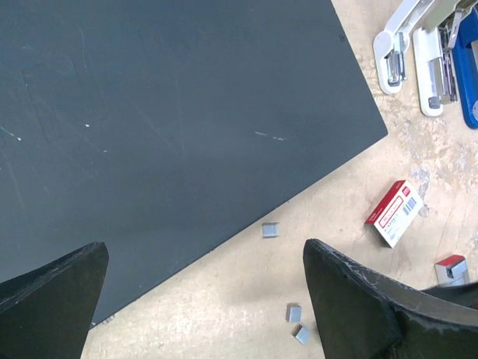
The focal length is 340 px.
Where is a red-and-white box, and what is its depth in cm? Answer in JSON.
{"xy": [395, 212], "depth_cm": 35.7}
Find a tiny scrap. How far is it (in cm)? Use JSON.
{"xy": [269, 227], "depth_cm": 31.6}
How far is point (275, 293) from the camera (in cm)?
31.7
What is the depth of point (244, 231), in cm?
30.8
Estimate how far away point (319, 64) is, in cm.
29.2
